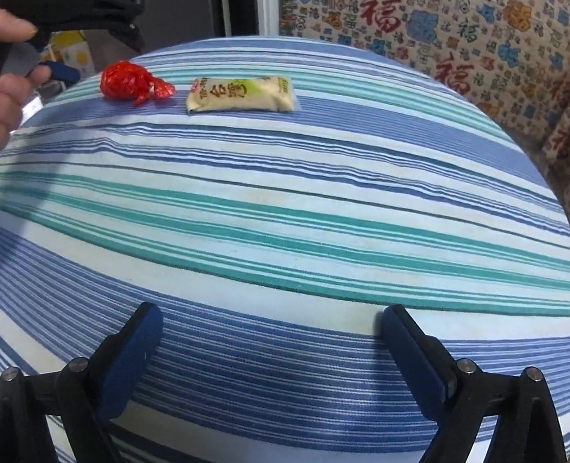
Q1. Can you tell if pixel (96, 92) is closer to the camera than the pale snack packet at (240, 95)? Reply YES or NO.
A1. NO

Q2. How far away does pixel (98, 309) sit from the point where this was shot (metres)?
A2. Approx. 0.116 metres

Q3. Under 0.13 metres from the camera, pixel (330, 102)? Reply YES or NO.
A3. NO

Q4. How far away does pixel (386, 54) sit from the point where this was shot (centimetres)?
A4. Approx. 64.3 centimetres

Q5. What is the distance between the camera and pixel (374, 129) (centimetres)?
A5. Approx. 20.8 centimetres

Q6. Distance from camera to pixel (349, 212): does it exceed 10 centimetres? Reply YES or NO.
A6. YES

